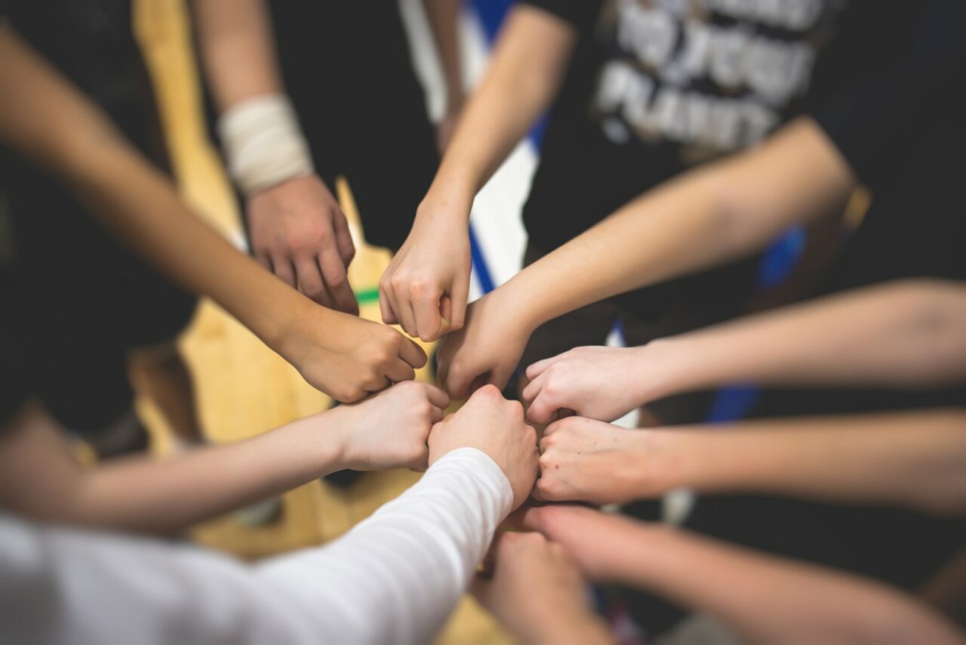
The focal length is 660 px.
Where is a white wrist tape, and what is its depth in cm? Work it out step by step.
Position in the image: (264, 143)
Edge pixels: (247, 99), (278, 183)
Size in the image = sqrt((278 - 247)^2 + (183 - 99)^2) = 90 px
True size ≈ 7.0 cm
Depth = focal length * true size / size in the image = 660 * 7.0 / 90 = 51.3 cm
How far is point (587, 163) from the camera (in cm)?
57.7
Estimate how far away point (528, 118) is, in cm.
59.9
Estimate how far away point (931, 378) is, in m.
0.366
